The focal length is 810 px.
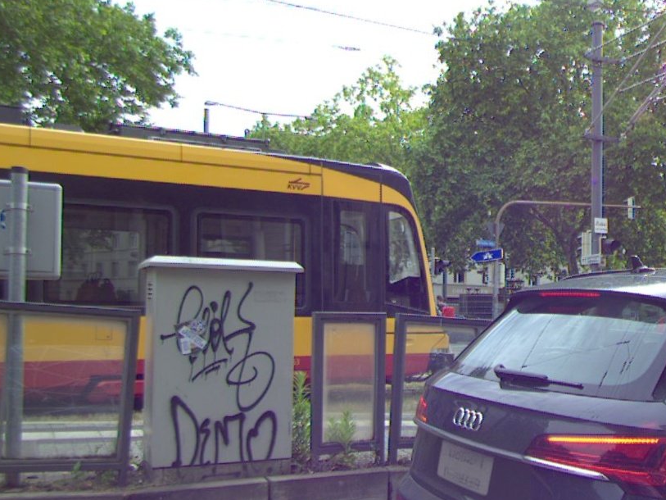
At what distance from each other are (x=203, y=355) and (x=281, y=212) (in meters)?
6.37

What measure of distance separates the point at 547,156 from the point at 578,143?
18.5ft

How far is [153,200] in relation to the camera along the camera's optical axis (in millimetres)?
10583

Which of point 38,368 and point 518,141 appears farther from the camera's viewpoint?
point 518,141

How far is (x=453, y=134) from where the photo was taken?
163 feet

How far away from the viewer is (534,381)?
2.77 m

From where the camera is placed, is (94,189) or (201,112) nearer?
(94,189)

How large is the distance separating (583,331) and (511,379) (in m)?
1.17

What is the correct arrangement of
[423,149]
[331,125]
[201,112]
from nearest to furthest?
[201,112] < [423,149] < [331,125]

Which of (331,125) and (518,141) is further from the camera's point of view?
(331,125)

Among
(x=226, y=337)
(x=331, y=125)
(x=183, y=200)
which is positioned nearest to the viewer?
(x=226, y=337)

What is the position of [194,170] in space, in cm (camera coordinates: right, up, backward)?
(-169, 95, -1081)

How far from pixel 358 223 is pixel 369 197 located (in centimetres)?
41

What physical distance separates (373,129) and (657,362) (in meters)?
52.9

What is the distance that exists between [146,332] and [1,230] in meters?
0.87

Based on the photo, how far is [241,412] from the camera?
16.0 feet

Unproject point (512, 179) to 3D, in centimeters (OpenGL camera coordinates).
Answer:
(998, 384, -4419)

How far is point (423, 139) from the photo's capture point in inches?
1865

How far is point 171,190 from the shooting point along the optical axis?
10.7 metres

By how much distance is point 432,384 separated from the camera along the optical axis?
324 cm

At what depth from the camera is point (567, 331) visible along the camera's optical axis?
3.98m

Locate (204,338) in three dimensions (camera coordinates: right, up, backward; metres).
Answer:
(-0.71, -0.50, -4.84)

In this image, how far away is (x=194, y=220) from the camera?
13.2 meters
